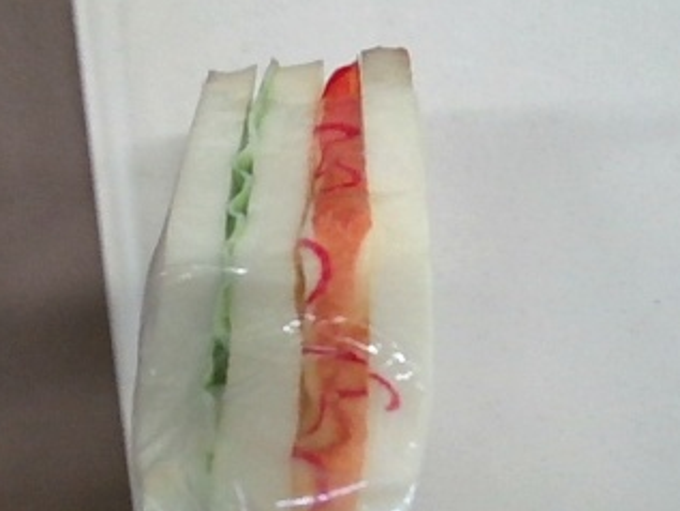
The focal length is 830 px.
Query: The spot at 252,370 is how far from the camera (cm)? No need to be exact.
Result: about 14 centimetres
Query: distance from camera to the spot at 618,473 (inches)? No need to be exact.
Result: about 11 inches
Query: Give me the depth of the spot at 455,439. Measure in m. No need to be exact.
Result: about 0.28 metres
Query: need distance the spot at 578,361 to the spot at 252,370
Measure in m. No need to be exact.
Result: about 0.16 metres
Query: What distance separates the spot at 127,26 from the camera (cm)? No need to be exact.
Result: about 26 centimetres
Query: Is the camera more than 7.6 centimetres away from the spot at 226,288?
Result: yes
